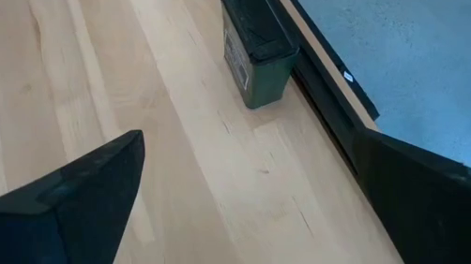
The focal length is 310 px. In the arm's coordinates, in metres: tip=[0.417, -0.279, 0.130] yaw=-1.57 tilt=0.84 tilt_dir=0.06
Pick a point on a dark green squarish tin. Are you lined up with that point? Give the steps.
Dark green squarish tin: pixel (259, 46)
Going straight down, the gripper lands at: (240, 200)
Offset right in the image: about 0.012 m
Offset up in the image: about 0.073 m
Image right, in the arm's axes = (cos(yaw), sin(yaw)) = (cos(-1.57), sin(-1.57)) = (0.001, -1.000)
Image up, in the arm's axes = (-sin(yaw), cos(yaw)) = (1.000, 0.001)
Move = offset right * image right + offset up * image up = 0.012 * (0.001, -1.000) + 0.073 * (1.000, 0.001) = (0.073, -0.012) m
New position = tip + move = (0.417, -0.279) + (0.073, -0.012) = (0.490, -0.291) m
Length of the move = sqrt(0.073^2 + (-0.012)^2) = 0.074 m
Lined up (within 0.02 m)? 0.074 >= 0.02, so no
